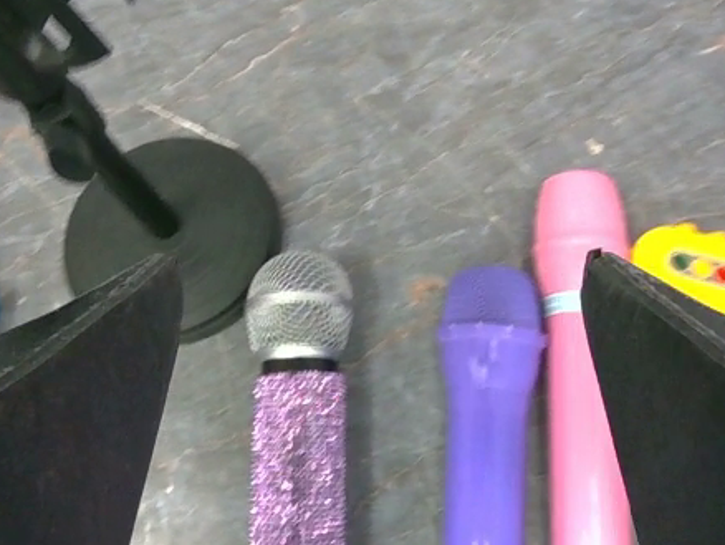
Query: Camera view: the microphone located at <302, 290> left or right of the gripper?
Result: left
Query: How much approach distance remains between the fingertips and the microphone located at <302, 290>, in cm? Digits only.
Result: 8.3
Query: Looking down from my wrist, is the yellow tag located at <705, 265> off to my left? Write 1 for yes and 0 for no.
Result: 0
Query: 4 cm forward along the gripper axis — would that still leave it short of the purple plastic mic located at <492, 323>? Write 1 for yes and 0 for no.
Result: 1
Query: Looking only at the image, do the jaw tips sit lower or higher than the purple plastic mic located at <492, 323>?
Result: higher
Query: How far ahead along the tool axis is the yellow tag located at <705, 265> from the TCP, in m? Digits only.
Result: 0.099
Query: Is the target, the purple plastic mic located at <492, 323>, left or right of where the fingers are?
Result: right
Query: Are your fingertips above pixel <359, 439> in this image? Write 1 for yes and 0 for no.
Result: 1
